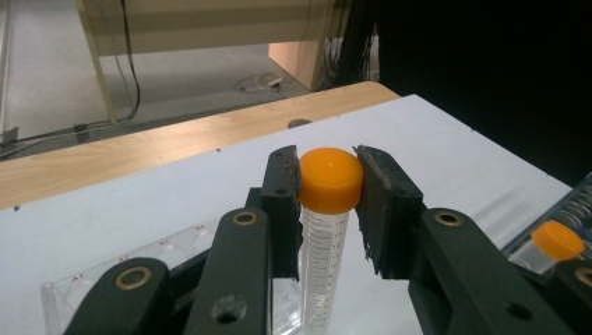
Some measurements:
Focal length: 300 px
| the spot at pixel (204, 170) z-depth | 34 cm |
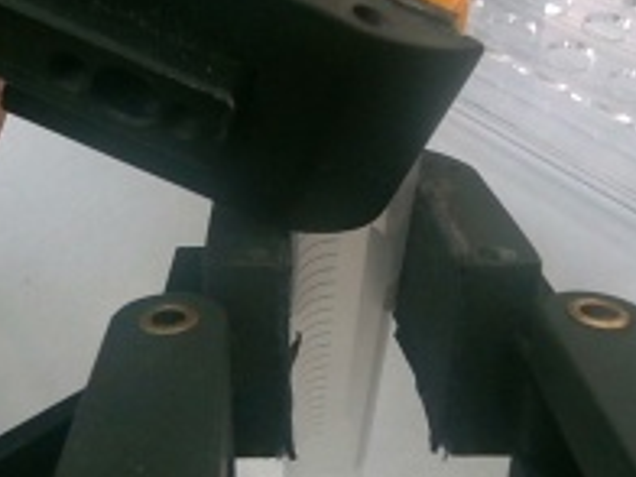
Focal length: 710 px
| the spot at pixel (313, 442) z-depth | 11 cm |
